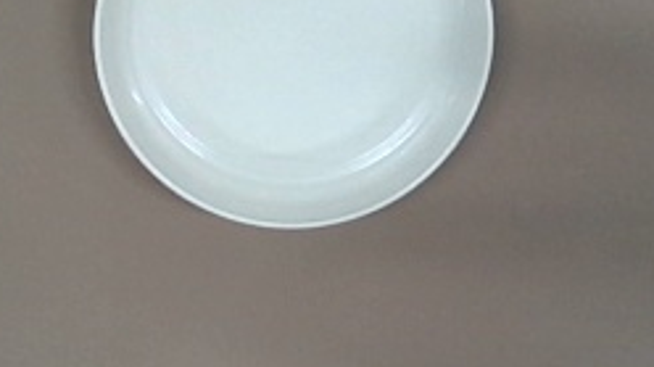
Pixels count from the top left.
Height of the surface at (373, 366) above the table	0.0 in.
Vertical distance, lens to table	20.3 in.
